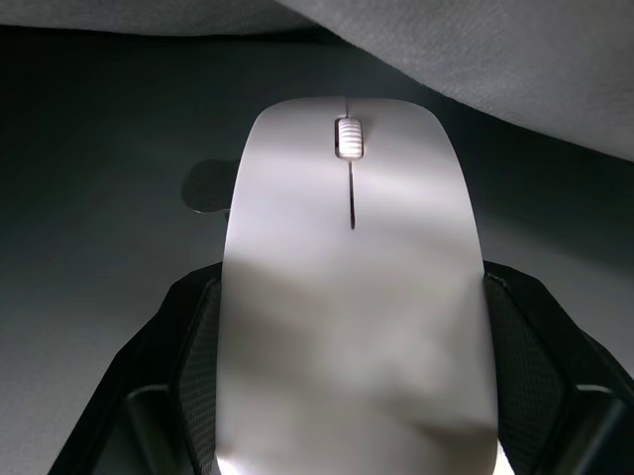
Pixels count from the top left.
The small glossy white oval mouse located at (x=351, y=298) has a depth from the camera of 7.9 cm.
The surface at (x=252, y=400) has a depth from the camera of 7.4 cm.
The surface at (x=523, y=289) has a depth from the camera of 7.6 cm.
The surface at (x=261, y=245) has a depth from the camera of 8.3 cm.
The surface at (x=273, y=434) has a depth from the camera of 7.3 cm.
